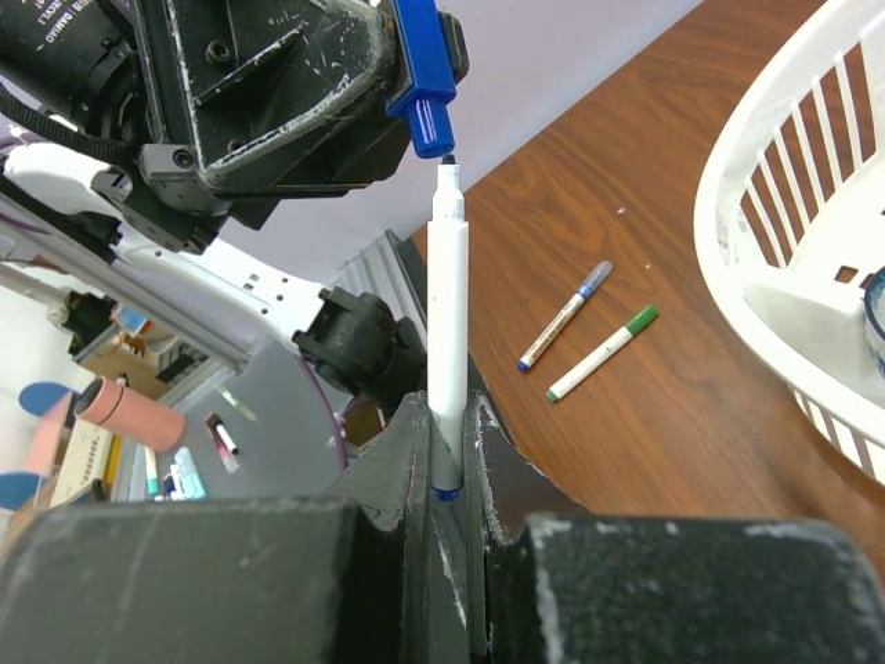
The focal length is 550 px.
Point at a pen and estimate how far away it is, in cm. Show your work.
Pixel: (603, 269)
Endpoints: (520, 369), (609, 262)
Span in pixels = √((609 - 520)² + (369 - 262)²) = 139 px
Real span ≈ 13.8 cm
Depth = focal length · real span / span in pixels = 550 · 13.8 / 139 = 54.6 cm
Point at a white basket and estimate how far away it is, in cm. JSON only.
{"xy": [791, 192], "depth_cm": 40.3}
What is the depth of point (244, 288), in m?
0.486
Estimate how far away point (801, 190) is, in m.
0.410
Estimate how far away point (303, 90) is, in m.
0.136
